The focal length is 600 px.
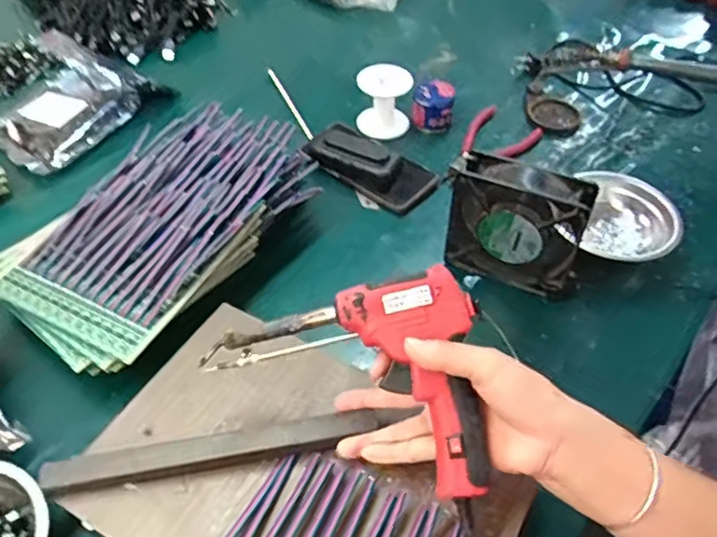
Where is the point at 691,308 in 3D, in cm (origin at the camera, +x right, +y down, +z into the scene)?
(32.0, 3.8, 57.7)

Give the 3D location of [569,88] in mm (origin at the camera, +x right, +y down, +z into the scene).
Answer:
(294, -252, 837)

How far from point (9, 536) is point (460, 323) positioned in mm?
351

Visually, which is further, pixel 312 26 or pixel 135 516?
pixel 312 26

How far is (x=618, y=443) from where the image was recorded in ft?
1.27

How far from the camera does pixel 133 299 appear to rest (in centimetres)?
50.4

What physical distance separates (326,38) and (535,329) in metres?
0.65

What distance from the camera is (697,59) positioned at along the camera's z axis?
880mm

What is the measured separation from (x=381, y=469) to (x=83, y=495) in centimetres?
20.9

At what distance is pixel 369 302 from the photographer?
0.41 m

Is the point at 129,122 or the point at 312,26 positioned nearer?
the point at 129,122

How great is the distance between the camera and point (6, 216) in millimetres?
676

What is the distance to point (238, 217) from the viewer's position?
1.833 feet

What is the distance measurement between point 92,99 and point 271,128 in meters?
0.29

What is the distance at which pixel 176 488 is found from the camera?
1.407 ft

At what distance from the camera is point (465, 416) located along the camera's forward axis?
38.6 centimetres

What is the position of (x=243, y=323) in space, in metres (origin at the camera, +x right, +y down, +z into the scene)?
(-0.101, 0.048, 0.528)

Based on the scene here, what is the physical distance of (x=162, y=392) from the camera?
482 mm

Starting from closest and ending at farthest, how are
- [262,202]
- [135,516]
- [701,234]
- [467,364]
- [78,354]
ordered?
[467,364], [135,516], [78,354], [262,202], [701,234]

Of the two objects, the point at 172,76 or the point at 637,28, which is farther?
the point at 637,28

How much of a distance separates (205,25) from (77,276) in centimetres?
55.1

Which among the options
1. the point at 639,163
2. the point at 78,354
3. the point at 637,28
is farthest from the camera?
the point at 637,28

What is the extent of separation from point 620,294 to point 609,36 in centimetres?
57.6
